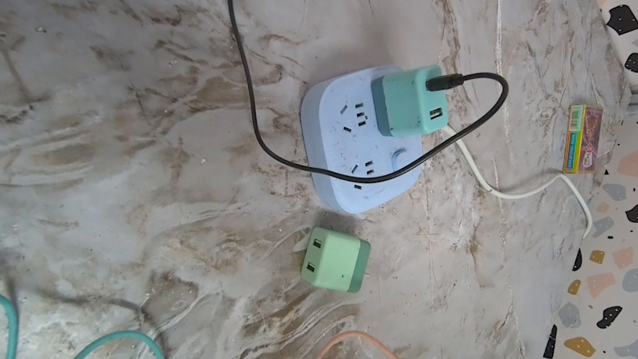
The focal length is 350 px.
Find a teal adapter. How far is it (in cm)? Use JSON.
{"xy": [410, 107], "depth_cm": 23.5}
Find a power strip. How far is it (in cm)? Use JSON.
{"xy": [347, 144], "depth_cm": 25.7}
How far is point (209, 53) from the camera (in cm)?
22.6
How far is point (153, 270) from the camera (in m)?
0.225
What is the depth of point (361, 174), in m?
0.268
